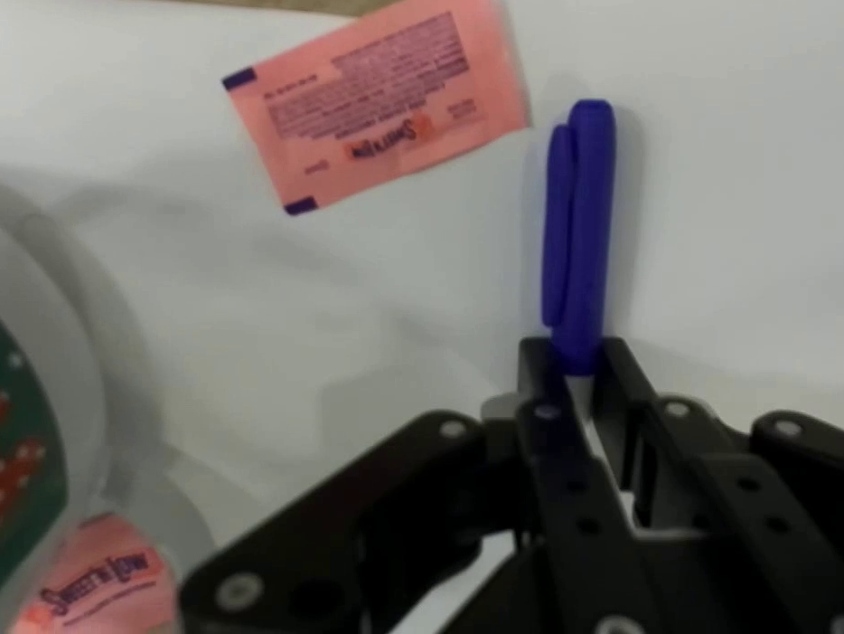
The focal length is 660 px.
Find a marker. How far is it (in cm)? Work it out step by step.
Pixel: (588, 228)
Edge pixels: (571, 375), (583, 100)
Apparent size = √((583 - 571)² + (375 - 100)²) = 275 px
Actual size ≈ 6.4 cm
Depth = focal length × actual size / apparent size = 660 × 6.4 / 275 = 15.4 cm
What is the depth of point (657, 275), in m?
0.166
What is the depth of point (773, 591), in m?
0.076
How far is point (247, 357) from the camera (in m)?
0.172
